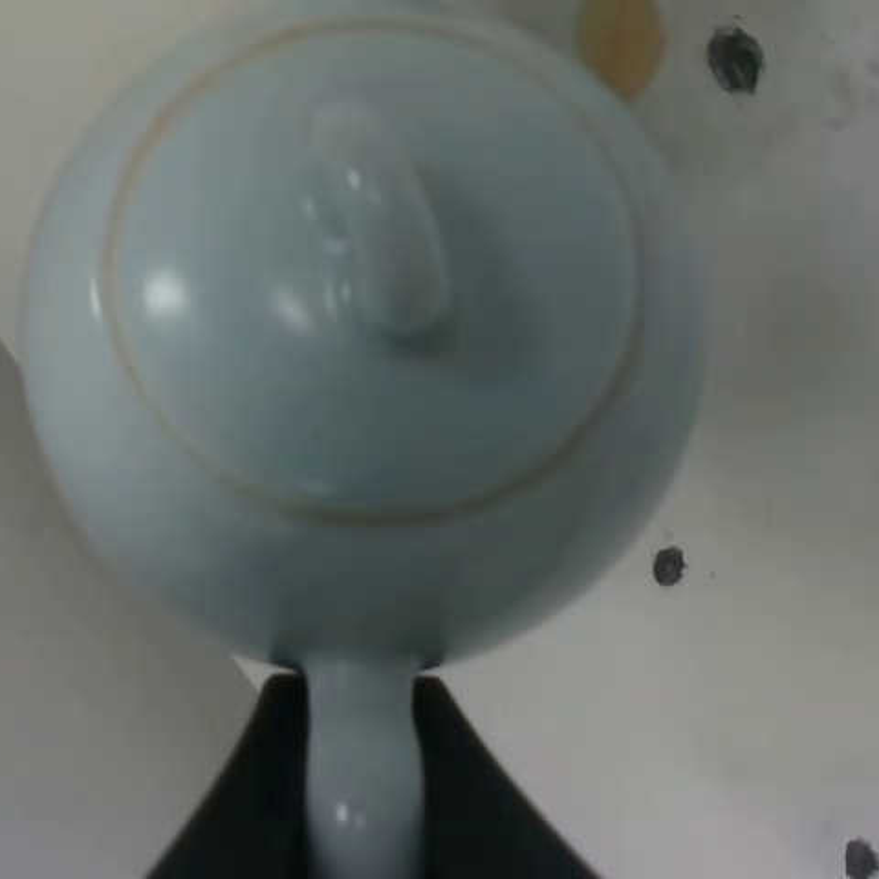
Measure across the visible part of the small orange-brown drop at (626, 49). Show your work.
Real size ≈ 1.4 cm
Edge pixels: (579, 49), (663, 49)
Size in the image = 663 - 579 = 84 px
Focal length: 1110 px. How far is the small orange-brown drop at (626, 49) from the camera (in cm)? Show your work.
Depth = focal length * real size / size in the image = 1110 * 1.4 / 84 = 18.5 cm
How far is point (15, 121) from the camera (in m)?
0.303
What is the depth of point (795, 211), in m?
0.183
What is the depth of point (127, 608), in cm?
42.0
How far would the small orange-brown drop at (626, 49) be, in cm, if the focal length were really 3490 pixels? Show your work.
Depth = focal length * real size / size in the image = 3490 * 1.4 / 84 = 58.2 cm
